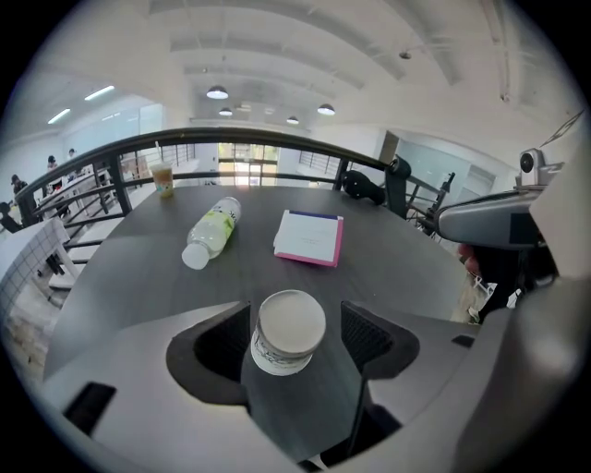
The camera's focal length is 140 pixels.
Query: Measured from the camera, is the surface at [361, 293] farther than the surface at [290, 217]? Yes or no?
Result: No.
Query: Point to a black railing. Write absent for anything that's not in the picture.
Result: [269, 139]
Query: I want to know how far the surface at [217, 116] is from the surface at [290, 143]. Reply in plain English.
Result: Somewhere around 6.772 meters.
